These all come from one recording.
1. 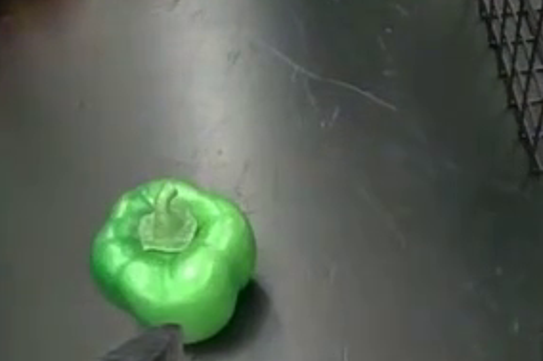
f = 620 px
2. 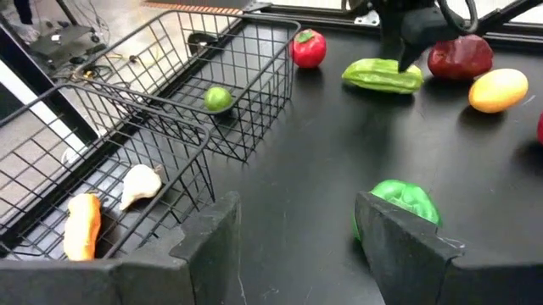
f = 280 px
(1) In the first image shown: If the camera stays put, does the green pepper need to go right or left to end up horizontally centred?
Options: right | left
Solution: right
